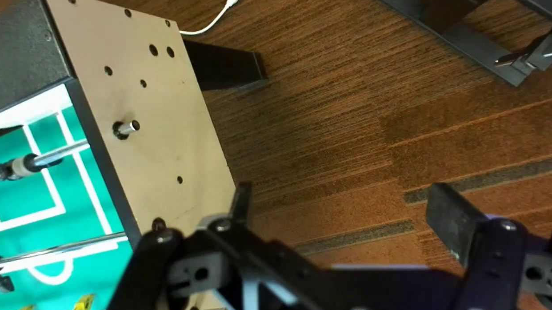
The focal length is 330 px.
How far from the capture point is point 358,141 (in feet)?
3.74

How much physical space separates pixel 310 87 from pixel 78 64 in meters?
0.82

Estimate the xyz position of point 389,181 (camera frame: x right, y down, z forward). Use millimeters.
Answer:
(396, 92, 1134)

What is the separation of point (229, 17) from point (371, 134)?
2.152ft

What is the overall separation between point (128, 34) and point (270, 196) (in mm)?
862

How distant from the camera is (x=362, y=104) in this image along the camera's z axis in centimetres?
111.0

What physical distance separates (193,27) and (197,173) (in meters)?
0.84

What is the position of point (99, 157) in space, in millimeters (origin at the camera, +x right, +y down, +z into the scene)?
(-234, 3, 435)

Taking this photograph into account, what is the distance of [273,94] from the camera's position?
1193 mm

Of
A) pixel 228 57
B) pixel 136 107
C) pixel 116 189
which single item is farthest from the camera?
pixel 228 57

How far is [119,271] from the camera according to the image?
2.014ft

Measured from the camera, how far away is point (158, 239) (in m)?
0.10

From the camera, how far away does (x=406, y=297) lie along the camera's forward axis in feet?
0.28

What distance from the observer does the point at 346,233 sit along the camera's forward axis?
121.8 centimetres

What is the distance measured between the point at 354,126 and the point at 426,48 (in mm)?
325

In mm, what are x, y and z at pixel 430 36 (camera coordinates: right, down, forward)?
(480, -368, 1010)

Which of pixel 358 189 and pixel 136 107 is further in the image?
pixel 358 189

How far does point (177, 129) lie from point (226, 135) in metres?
0.71

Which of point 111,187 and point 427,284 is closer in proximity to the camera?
point 427,284

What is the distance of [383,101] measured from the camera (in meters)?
1.09

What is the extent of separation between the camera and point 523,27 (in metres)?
0.93

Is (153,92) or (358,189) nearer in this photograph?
(153,92)

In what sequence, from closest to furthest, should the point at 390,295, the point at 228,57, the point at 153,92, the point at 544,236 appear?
the point at 390,295, the point at 153,92, the point at 228,57, the point at 544,236
